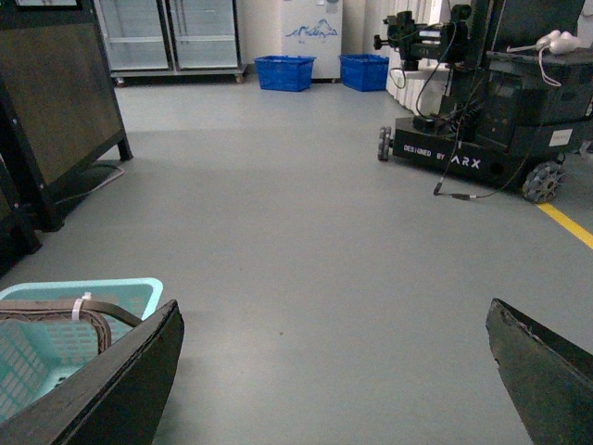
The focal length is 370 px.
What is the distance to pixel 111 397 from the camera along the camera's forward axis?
0.225 ft

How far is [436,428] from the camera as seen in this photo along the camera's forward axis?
0.613 metres

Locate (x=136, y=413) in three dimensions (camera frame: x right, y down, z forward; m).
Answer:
(-0.034, 0.039, 0.077)

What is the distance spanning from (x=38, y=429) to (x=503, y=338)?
0.321ft

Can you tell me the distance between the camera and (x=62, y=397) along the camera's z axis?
6.6 centimetres

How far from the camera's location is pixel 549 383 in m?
0.078

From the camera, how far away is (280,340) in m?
0.802

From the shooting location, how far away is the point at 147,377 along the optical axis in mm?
80

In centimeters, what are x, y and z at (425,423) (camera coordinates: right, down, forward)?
(22.0, 33.5, 62.4)

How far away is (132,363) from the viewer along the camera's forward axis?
0.246ft

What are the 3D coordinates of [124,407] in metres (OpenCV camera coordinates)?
(-0.034, 0.036, 0.073)

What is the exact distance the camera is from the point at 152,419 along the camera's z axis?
0.275 feet

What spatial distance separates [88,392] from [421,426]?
682 millimetres

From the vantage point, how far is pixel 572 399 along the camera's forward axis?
7.3cm
